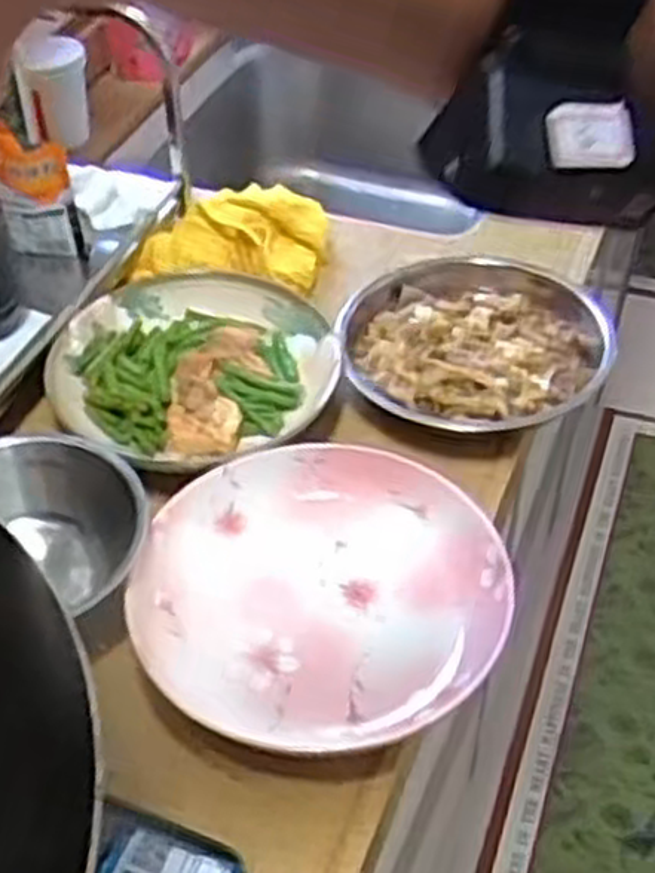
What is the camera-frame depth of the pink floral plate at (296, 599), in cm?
61.9
